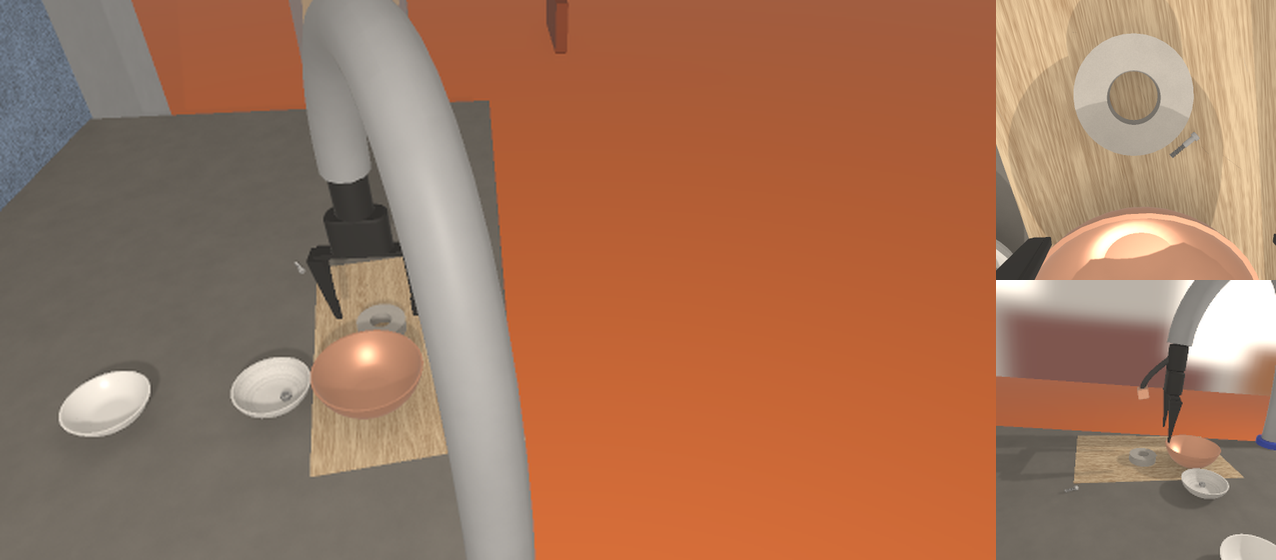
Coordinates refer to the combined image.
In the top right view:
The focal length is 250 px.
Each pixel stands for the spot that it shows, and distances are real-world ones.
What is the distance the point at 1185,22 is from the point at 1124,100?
6.2cm

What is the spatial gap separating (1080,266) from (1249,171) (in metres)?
0.143

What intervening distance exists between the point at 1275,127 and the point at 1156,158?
0.281 ft

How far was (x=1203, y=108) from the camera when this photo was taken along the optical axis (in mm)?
172

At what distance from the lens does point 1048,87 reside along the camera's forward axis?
0.549 feet

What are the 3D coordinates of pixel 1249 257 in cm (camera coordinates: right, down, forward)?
(9.1, 9.4, 20.0)

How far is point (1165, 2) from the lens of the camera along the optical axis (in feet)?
0.515

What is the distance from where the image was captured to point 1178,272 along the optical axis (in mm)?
197

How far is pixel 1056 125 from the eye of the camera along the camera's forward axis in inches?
6.82

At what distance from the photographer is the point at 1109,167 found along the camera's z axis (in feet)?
0.593

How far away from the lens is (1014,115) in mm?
171

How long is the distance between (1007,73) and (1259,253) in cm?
22.8

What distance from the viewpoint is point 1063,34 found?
16.0cm

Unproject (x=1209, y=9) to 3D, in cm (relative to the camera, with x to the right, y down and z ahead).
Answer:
(4.5, -8.0, 15.8)
